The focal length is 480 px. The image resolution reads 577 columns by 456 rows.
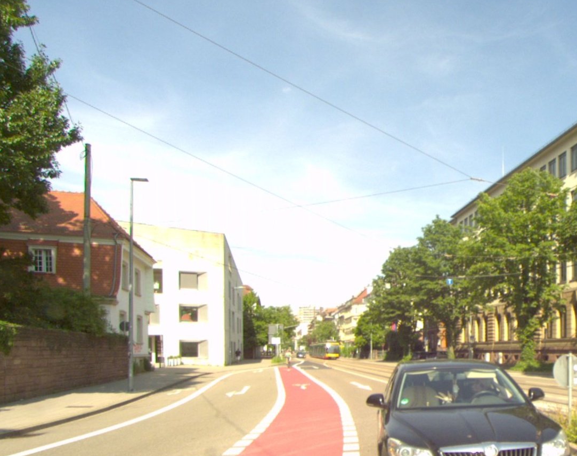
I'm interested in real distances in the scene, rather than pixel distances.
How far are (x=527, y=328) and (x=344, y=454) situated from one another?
1118 inches

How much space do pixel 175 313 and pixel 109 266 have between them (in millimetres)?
22655

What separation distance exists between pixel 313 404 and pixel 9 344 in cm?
911

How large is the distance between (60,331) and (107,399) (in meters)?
6.26

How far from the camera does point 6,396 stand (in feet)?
56.5

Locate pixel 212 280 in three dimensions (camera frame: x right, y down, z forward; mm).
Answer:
(-7012, 5501, 54407)

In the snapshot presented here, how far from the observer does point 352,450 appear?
7675mm

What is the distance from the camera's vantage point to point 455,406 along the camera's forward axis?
5164 millimetres

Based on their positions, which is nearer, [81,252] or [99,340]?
[99,340]

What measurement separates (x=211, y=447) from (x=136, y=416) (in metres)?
6.66

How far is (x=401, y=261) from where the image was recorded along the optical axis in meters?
63.6

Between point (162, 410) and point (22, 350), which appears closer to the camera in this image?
point (162, 410)

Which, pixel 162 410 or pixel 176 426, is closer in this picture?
pixel 176 426

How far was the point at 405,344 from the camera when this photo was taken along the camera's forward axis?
62735 mm

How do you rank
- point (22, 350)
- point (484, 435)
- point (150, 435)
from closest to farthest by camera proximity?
point (484, 435)
point (150, 435)
point (22, 350)

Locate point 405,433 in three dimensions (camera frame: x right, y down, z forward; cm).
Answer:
(98, 176, 397)

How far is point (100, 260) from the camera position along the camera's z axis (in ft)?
105

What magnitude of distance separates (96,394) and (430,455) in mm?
19831

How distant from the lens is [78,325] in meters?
23.9

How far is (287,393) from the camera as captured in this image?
19.5 metres

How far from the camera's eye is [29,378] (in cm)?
1881

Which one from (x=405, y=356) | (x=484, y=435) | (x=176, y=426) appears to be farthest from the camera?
(x=405, y=356)

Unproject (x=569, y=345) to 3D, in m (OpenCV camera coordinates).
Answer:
(22.31, 8.60, 34.12)
